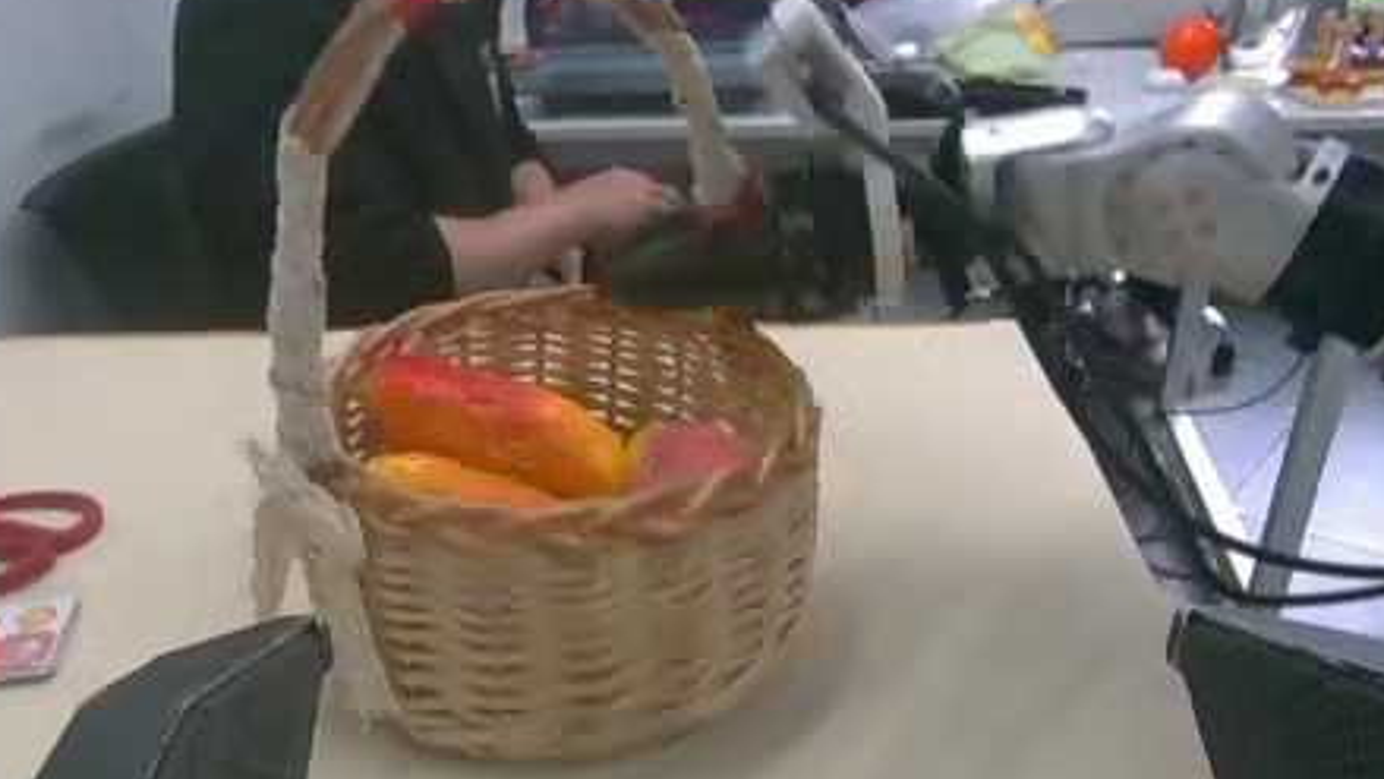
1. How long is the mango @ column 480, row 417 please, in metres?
About 0.102 m, I think.
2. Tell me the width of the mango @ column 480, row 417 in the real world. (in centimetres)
3.5 cm or so.
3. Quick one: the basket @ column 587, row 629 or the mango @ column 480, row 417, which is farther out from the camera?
Looks like the mango.
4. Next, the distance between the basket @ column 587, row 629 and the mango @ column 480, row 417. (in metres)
They're about 0.112 m apart.
